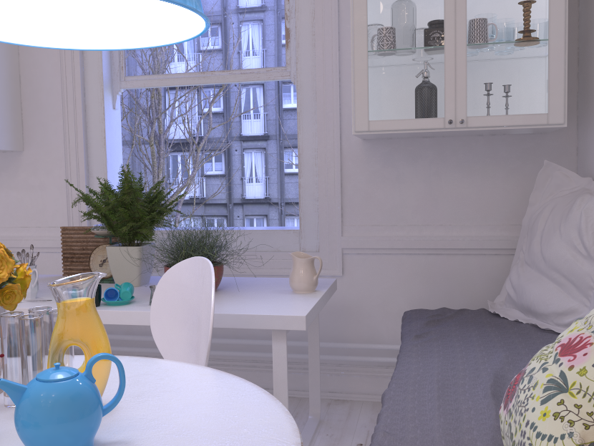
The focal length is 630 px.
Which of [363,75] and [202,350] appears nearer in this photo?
[202,350]

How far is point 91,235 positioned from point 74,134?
0.64m

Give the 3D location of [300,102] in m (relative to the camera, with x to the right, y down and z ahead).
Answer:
(0.02, -0.59, 3.07)

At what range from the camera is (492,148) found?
2880 millimetres

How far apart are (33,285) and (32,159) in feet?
3.79

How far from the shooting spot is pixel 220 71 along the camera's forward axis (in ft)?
10.6

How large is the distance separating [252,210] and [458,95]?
13.9 ft

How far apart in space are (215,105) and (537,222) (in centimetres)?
455

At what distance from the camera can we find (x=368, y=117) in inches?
102

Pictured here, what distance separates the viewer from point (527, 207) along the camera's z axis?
107 inches

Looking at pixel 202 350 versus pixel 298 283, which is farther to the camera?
pixel 298 283

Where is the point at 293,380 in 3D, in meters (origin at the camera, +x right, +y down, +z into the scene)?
(-0.02, 0.78, 3.14)

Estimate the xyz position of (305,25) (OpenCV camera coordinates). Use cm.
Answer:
(4, -95, 304)

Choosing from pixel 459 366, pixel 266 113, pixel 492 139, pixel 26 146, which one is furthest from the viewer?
pixel 266 113

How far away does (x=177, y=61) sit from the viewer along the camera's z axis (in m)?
3.30

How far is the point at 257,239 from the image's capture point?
317cm

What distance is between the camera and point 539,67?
2446 mm

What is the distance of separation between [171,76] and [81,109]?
492mm

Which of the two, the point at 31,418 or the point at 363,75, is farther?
the point at 363,75

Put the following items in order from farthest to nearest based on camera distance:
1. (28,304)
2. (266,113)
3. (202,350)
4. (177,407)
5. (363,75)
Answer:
(266,113) → (363,75) → (28,304) → (202,350) → (177,407)

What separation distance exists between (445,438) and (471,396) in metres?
0.30

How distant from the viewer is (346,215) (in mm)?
3036

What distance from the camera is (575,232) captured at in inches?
93.4
